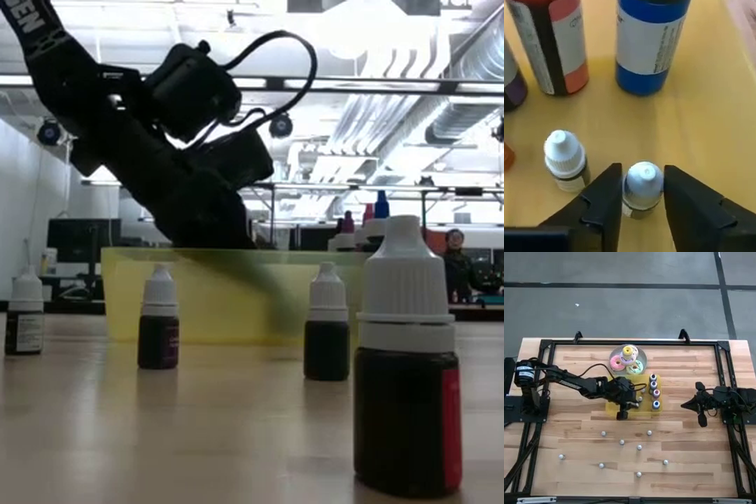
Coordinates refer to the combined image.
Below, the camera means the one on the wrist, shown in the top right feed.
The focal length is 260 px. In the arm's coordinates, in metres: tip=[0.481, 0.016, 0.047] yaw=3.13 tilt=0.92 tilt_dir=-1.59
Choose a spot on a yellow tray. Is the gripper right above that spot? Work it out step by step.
Yellow tray: at (716, 147)
Spot straight below the gripper: (647, 178)
Offset right in the picture ≈ 0.047 m
Offset up in the picture ≈ 0.034 m
Picture right, in the arm's axes = (cos(yaw), sin(yaw)) = (cos(3.13), sin(3.13)) = (-1.000, 0.012)
Picture up, in the arm's axes = (-sin(yaw), cos(yaw)) = (-0.012, -1.000)
Move = offset right × picture right + offset up × picture up = 0.047 × (-1.000, 0.012) + 0.034 × (-0.012, -1.000) = (-0.047, -0.033) m
Goal = tip + move = (0.481, 0.016) + (-0.047, -0.033) = (0.434, -0.017) m
Length of the move = √((-0.047)² + (-0.033)²) = 0.057 m
Lined up (within 0.02 m)? 0.057 ≥ 0.02, so no
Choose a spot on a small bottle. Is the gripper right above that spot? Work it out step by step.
Small bottle: at (641, 188)
Spot straight below the gripper: (647, 178)
Offset right in the picture ≈ -0.003 m
Offset up in the picture ≈ -0.007 m
Picture right, in the arm's axes = (cos(yaw), sin(yaw)) = (cos(3.13), sin(3.13)) = (-1.000, 0.012)
Picture up, in the arm's axes = (-sin(yaw), cos(yaw)) = (-0.012, -1.000)
Move = offset right × picture right + offset up × picture up = -0.003 × (-1.000, 0.012) + (-0.007) × (-0.012, -1.000) = (0.003, 0.007) m
Goal = tip + move = (0.481, 0.016) + (0.003, 0.007) = (0.484, 0.023) m
Length of the move = √(0.003² + 0.007²) = 0.008 m
Lined up (within 0.02 m)? 0.008 < 0.02, so yes
